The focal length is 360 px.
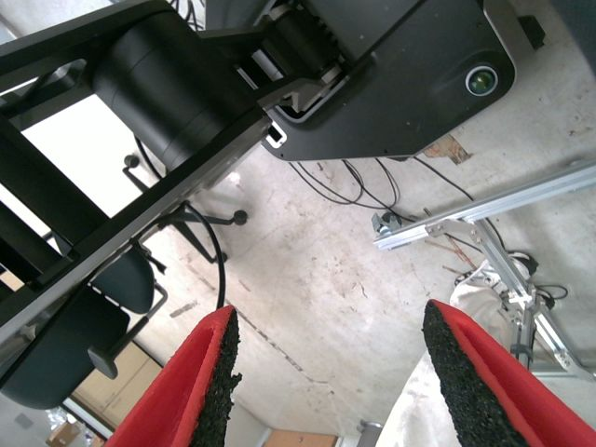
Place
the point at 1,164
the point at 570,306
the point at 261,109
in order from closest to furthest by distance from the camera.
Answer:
the point at 1,164
the point at 261,109
the point at 570,306

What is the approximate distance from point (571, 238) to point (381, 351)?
1087mm

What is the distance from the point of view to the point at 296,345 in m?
2.26

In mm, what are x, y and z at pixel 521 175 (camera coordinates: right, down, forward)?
(603, -147, 975)

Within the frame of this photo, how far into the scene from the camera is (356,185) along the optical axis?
128.7 centimetres

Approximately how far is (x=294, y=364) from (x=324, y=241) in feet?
4.12

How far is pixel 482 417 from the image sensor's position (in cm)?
6.7

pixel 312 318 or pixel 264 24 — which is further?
pixel 312 318

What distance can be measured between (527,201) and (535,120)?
0.20 m

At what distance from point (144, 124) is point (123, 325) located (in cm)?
136.2

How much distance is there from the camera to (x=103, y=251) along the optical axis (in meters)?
0.27

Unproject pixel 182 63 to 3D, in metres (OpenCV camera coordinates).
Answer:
(-0.113, -0.157, 0.338)

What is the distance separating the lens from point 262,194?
5.115 feet

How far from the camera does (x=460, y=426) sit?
7.7cm

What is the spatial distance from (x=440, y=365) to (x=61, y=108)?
40.6cm

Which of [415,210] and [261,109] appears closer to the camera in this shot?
[261,109]

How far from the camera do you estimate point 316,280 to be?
1747mm

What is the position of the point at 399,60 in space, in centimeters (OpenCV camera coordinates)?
(19.0, -32.4, 68.3)

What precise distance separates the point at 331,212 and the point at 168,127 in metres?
1.11

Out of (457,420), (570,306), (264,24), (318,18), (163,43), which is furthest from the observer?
(570,306)

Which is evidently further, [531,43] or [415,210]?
[415,210]

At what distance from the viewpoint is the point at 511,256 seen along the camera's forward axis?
1.12 metres

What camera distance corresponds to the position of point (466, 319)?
0.09 metres
